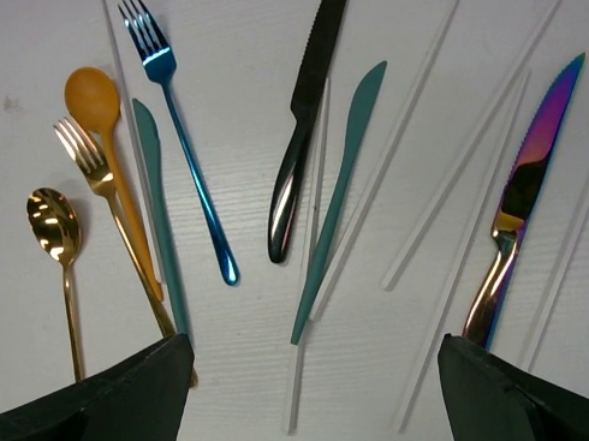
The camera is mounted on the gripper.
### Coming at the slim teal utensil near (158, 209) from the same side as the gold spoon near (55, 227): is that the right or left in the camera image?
left

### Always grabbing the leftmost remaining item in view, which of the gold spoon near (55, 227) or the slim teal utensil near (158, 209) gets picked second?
the slim teal utensil

